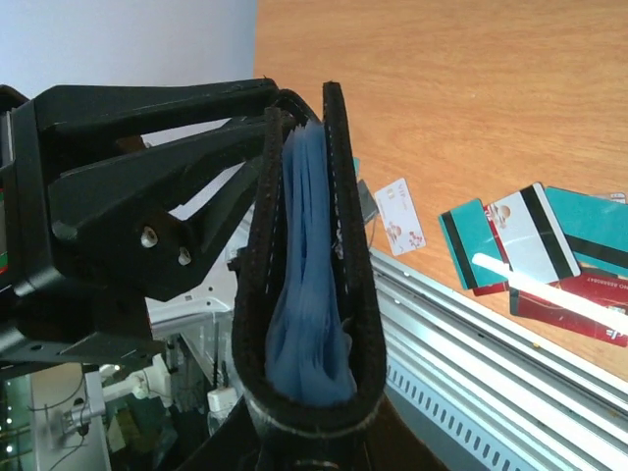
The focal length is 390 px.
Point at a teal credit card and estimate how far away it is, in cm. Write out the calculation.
Position in the image: (465, 226)
Endpoints: (459, 207), (486, 286)
Span in pixels = √((486 - 459)² + (286 - 207)²) = 83 px
Real span ≈ 8.5 cm
Distance from the camera = focal length · real span / span in pixels = 390 · 8.5 / 83 = 39.9 cm
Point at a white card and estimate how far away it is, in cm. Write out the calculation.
Position in the image: (404, 233)
Endpoints: (388, 186), (410, 250)
Span in pixels = √((410 - 388)² + (250 - 186)²) = 68 px
Real span ≈ 8.3 cm
Distance from the camera = focal length · real span / span in pixels = 390 · 8.3 / 68 = 47.6 cm
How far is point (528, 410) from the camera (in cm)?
36.9
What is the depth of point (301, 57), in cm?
58.5
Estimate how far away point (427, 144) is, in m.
0.426
